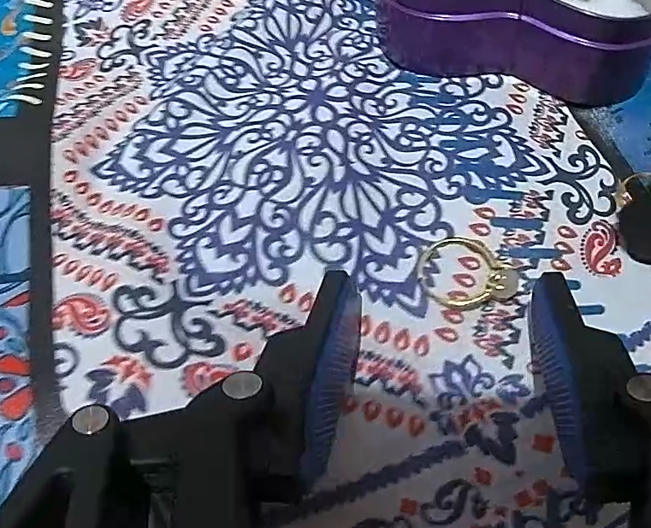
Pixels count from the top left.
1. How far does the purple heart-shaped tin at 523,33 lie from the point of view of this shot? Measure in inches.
That's 5.6 inches.
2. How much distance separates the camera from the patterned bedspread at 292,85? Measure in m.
Estimated at 0.165 metres.
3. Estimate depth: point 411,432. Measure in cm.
Roughly 11.2 centimetres from the viewpoint.
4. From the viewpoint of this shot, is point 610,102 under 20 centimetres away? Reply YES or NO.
YES
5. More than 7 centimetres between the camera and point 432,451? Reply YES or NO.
YES
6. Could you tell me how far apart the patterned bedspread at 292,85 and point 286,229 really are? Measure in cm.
Estimated: 5.6 centimetres.
